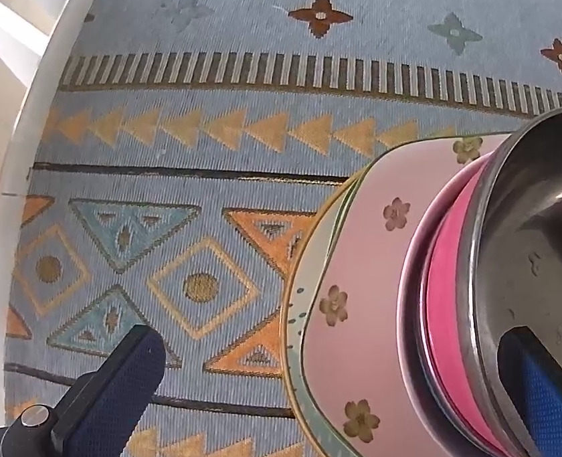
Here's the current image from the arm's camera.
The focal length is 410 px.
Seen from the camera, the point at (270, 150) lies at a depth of 233mm.
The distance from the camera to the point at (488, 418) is 85mm.
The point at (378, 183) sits 175mm from the camera.
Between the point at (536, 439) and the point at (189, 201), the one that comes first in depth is the point at (536, 439).
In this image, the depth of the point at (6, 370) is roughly 202mm.
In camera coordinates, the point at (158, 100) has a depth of 243mm.
